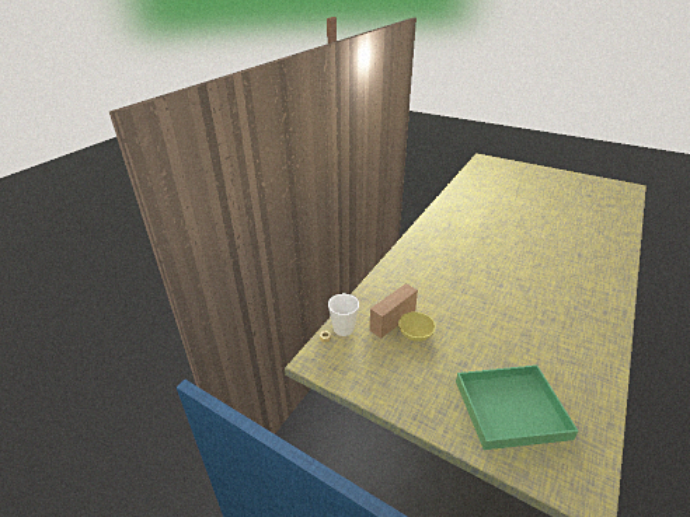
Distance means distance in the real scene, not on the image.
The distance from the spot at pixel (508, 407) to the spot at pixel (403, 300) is 332 mm.
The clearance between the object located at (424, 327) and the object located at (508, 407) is 116 mm.
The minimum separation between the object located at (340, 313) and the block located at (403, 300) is 29 mm.
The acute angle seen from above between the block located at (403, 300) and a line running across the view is 45 degrees.
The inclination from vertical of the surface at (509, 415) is 90 degrees.
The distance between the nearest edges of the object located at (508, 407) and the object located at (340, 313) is 269 mm.
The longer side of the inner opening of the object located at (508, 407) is 177 mm.
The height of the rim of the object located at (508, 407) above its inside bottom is 28 mm.
